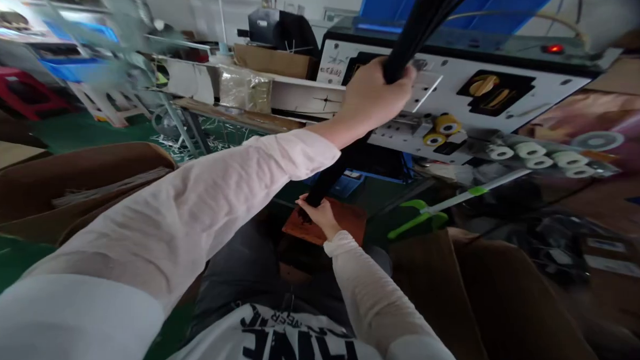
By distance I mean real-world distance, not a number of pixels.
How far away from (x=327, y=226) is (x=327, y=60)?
0.483 meters

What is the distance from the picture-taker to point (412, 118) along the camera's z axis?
1.323ft

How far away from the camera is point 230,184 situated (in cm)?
13.9

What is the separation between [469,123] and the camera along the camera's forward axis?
1.279 ft

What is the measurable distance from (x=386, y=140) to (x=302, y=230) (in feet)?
1.432

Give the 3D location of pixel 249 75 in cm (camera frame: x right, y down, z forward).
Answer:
(-15.9, -31.1, 35.4)

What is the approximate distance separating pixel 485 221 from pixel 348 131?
5.969ft

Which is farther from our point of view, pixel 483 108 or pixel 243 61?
pixel 243 61

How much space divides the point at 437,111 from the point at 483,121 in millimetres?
90

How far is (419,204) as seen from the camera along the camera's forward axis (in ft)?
4.161

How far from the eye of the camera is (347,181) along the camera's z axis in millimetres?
1230

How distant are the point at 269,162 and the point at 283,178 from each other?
2.8 cm

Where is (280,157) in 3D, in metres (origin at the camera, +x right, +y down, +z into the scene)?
(-0.038, -0.027, 0.152)

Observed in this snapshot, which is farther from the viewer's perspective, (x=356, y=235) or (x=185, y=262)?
(x=356, y=235)

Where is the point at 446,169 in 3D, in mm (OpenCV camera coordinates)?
(379, -42, 567)

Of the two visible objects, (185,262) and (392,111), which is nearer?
(185,262)

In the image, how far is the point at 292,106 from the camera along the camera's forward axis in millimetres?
432

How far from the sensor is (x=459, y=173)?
155.6 cm

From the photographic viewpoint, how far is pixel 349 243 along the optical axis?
14.47 inches

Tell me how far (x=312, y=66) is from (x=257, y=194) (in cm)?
45.1

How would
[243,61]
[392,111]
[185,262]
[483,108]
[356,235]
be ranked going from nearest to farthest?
1. [185,262]
2. [392,111]
3. [483,108]
4. [243,61]
5. [356,235]

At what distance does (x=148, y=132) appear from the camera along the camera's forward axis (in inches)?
62.37

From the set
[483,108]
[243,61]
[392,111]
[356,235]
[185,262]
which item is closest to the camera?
[185,262]
